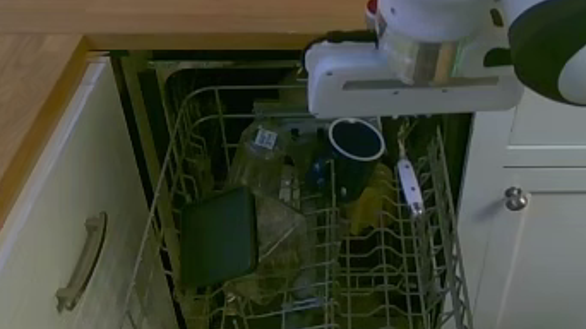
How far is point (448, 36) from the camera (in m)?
0.527
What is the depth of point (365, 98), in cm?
61.7
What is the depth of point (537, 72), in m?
0.453
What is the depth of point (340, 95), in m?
0.611
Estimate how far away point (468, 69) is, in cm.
56.8
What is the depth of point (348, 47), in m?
0.584
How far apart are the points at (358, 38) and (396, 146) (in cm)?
15.8
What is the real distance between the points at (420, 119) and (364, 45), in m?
0.114
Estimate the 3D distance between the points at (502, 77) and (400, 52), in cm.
11.6
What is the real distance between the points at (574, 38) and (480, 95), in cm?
20.2
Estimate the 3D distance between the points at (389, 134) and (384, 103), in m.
0.059
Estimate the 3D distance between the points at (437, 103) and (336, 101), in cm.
9.5
